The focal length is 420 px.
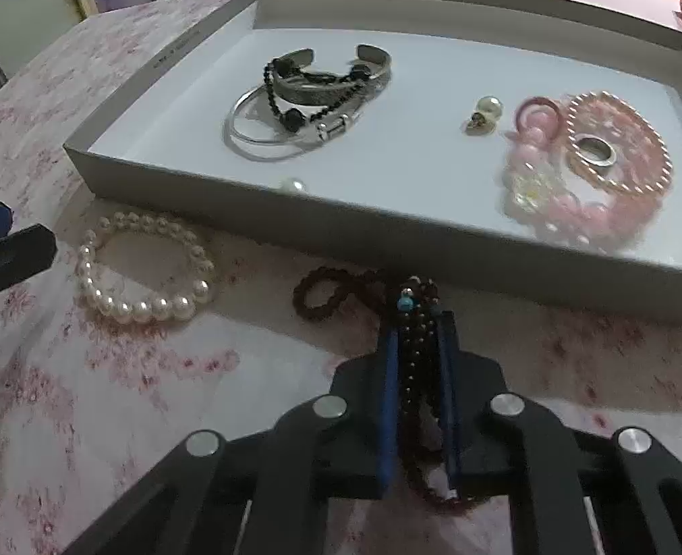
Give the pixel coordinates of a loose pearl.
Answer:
(293, 186)

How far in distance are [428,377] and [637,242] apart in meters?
0.101

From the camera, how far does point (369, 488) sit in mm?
69

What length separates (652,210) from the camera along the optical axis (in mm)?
129

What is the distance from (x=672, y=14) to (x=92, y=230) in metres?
1.608

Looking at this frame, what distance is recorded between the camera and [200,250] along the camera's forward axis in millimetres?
158

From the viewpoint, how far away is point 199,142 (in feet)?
0.673

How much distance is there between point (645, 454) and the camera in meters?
0.056

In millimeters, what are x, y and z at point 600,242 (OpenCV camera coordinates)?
(96, -11, 134)

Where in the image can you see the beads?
[325,293]

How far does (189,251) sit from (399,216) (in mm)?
94

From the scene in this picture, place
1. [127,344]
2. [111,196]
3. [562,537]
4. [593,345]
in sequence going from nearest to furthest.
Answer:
[562,537] < [593,345] < [127,344] < [111,196]

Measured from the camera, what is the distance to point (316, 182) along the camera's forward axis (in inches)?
6.87

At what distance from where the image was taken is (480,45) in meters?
0.222

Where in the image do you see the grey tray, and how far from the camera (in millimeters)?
(419, 235), 118 millimeters

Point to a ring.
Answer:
(596, 152)

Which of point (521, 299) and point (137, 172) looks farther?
point (137, 172)

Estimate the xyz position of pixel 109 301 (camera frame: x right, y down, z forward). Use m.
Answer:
(-0.095, 0.012, 0.150)

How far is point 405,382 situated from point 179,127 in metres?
0.191

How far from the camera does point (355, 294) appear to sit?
140 mm

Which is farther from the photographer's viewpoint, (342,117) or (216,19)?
(216,19)
